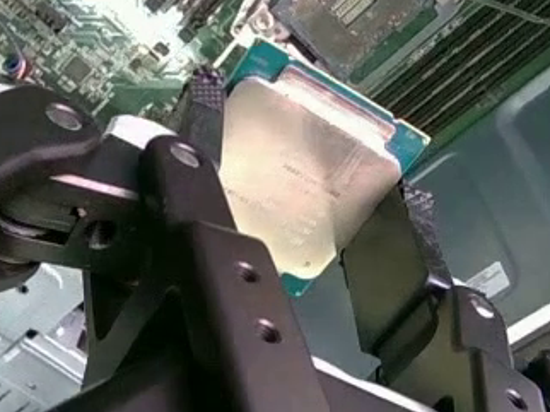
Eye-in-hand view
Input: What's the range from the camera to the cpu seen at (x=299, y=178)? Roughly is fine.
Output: That's 15cm.
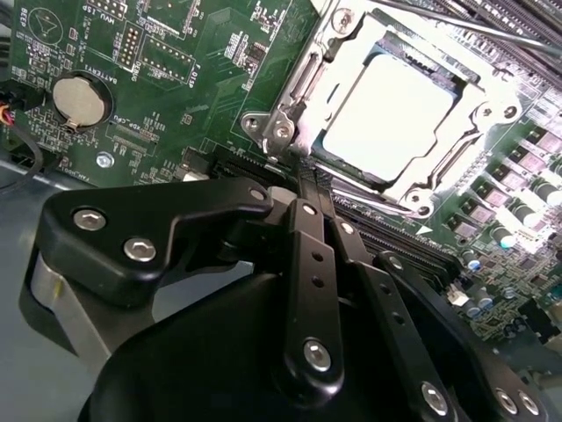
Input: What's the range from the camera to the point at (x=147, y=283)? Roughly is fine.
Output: That's 7cm.
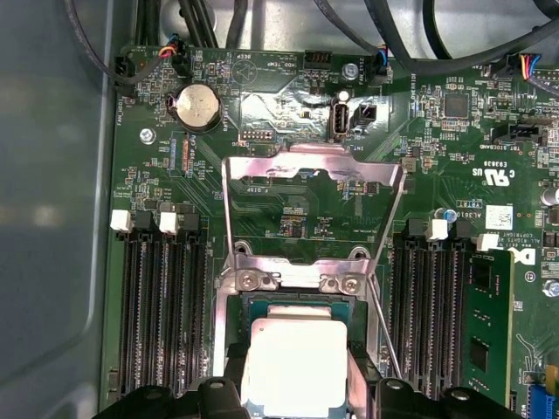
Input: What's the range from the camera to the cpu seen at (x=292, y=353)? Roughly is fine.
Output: That's 15cm.
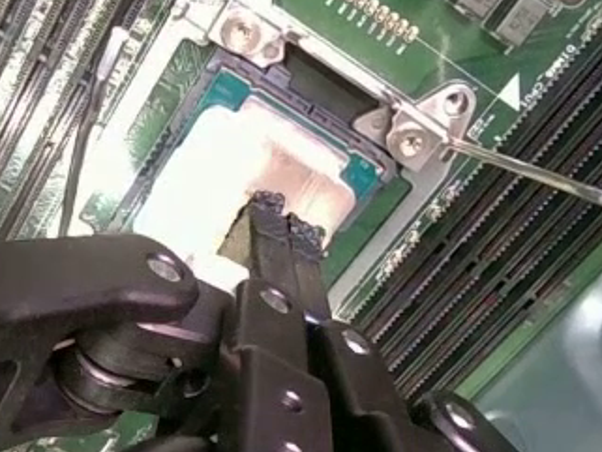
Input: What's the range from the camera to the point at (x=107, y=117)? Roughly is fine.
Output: That's 17cm.
